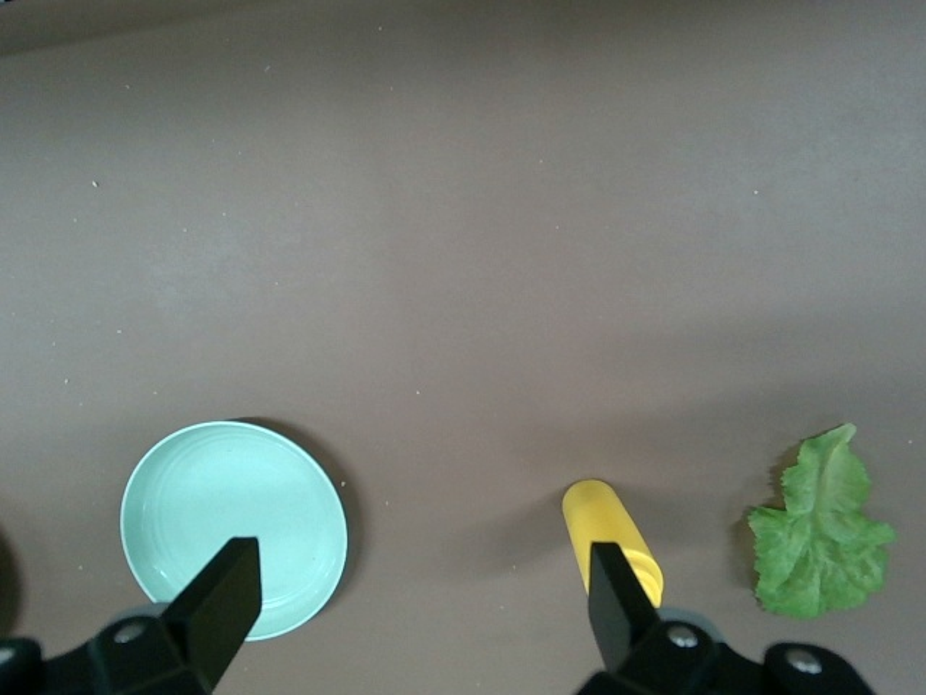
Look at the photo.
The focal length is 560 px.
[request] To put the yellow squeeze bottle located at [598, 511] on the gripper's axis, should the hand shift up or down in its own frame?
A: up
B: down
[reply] B
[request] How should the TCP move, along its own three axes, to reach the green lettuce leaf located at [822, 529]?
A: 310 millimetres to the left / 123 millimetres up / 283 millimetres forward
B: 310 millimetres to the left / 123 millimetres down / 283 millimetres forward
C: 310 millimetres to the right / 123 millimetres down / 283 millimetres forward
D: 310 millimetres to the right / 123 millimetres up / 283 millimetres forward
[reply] C
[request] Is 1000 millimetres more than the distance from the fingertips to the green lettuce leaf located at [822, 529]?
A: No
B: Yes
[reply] B
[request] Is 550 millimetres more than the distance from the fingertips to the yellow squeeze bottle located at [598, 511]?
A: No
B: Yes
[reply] B
